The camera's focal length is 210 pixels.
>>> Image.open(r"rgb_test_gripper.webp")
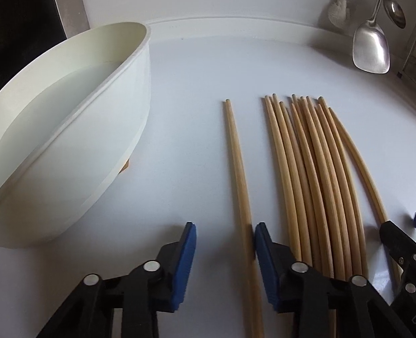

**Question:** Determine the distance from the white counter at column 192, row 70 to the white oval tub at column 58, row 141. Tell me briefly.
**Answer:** I get 20.8 centimetres.

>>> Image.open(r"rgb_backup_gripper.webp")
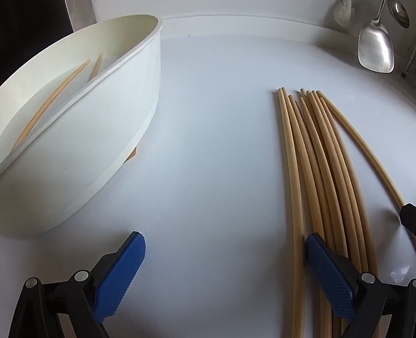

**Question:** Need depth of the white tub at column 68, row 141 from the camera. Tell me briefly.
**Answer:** The depth is 8.3 centimetres.

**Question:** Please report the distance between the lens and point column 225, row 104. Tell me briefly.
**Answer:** 18.9 centimetres or so.

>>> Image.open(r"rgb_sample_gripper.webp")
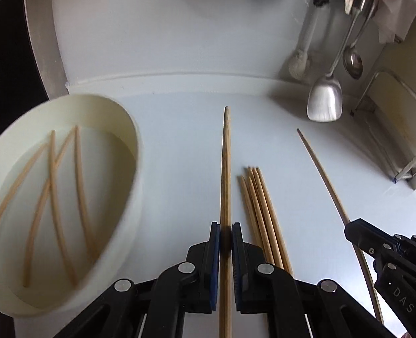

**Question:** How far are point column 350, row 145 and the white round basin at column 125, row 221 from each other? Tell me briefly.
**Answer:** My estimate is 41.2 centimetres.

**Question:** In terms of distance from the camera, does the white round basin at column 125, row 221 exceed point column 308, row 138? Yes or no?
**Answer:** no

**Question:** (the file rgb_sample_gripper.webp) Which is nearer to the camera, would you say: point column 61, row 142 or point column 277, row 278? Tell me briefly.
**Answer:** The closer one is point column 277, row 278.

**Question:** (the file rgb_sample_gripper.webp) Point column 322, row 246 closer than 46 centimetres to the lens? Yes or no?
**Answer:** yes

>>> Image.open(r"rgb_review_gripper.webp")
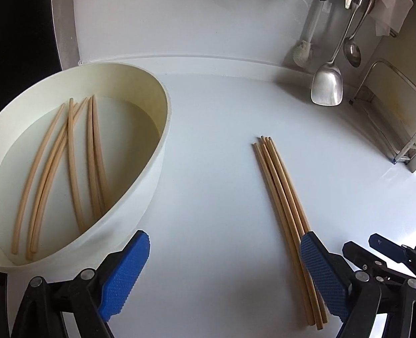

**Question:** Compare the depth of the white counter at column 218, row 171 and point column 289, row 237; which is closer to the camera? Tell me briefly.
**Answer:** Point column 289, row 237, it seems.

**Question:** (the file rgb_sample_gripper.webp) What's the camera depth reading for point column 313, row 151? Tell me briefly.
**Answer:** Looks like 31.3 centimetres.

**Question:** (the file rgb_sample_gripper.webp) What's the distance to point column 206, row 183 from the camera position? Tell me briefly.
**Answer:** Roughly 26.1 centimetres from the viewpoint.

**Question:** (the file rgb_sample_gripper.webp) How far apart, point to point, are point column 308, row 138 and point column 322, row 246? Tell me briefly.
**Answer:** ~19.9 centimetres

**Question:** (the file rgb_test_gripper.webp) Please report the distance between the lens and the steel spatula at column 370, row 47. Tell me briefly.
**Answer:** The depth is 20.9 centimetres.

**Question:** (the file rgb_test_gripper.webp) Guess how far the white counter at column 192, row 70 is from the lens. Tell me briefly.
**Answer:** 24.4 centimetres from the camera.

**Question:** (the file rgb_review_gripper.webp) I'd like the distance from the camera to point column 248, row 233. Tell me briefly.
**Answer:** Somewhere near 19.9 centimetres.

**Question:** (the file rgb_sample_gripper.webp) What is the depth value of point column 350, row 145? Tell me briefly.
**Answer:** Approximately 34.1 centimetres.

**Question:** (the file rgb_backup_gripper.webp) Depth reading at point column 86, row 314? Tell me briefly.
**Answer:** Point column 86, row 314 sits about 4.5 centimetres away.

